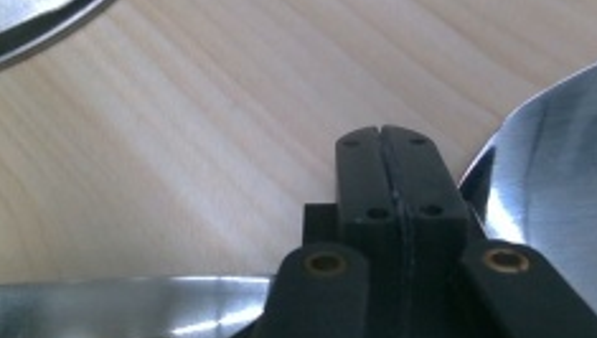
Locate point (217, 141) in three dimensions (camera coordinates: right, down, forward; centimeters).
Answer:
(-1.8, -0.6, 12.4)

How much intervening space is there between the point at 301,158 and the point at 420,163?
1.54 inches

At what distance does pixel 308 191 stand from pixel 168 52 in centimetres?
5.1

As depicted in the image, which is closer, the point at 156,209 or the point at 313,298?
the point at 313,298

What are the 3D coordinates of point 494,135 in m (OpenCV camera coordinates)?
(0.040, -0.007, 0.110)

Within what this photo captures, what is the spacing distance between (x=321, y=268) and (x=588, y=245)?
4.8 centimetres

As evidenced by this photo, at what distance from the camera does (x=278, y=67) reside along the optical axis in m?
0.132

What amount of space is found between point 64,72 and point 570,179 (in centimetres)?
11.3

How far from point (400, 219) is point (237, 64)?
0.071 m

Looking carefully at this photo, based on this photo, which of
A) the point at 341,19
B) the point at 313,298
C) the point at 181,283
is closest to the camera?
the point at 313,298

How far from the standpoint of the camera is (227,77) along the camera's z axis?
0.431ft

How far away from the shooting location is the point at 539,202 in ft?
0.304

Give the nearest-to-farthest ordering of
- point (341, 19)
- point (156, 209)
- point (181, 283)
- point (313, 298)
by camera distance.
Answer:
1. point (313, 298)
2. point (181, 283)
3. point (156, 209)
4. point (341, 19)

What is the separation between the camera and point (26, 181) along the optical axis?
4.79 inches

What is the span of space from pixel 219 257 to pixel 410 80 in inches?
2.34

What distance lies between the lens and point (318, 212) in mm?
86

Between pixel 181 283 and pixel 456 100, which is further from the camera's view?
pixel 456 100

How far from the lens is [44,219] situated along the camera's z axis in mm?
117

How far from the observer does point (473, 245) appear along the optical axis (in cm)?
7.3

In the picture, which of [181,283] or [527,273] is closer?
[527,273]

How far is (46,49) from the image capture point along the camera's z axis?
13.7 centimetres

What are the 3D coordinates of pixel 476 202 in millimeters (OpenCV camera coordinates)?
(31, 6, 95)

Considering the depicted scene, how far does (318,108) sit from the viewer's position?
0.126 metres
